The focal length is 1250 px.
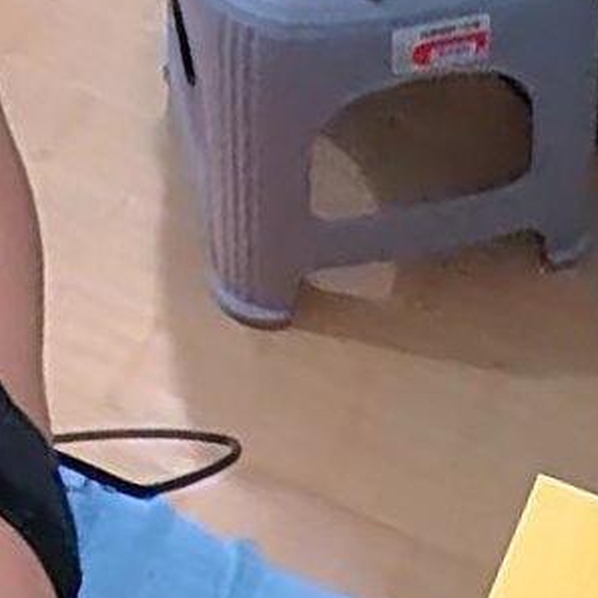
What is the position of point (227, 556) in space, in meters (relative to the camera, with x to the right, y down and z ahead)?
(-0.024, 0.088, 0.424)

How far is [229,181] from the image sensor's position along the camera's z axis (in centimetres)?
83.8

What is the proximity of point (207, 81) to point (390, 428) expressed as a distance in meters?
0.280

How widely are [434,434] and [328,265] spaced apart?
0.473 feet

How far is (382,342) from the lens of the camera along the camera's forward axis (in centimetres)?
92.0

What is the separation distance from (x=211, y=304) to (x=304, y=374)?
0.091 metres

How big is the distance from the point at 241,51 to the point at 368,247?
0.222 m

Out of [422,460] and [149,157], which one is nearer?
[422,460]

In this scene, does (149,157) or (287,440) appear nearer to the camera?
(287,440)

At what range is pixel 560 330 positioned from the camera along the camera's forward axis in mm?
921

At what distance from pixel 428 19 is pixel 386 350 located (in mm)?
276

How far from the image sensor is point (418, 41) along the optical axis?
2.359 feet

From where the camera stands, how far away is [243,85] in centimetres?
76.1

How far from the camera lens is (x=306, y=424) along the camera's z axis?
90.1 cm

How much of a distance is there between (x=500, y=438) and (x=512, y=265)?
0.129 meters

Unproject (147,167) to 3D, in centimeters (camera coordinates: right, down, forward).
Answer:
(-11.6, -10.1, 98.4)

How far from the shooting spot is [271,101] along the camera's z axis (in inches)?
29.71

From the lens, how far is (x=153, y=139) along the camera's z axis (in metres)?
1.000

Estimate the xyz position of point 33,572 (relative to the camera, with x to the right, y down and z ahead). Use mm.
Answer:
(-48, 50, 231)

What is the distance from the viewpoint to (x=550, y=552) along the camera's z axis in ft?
1.164
